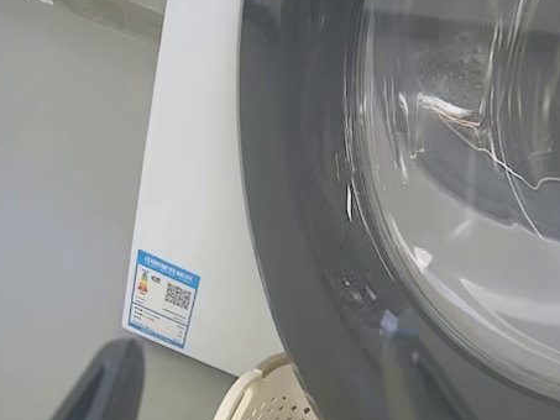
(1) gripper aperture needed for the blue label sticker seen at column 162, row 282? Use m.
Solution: About 0.062 m, judging by the image.
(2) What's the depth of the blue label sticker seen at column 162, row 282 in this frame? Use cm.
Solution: Roughly 57.5 cm.
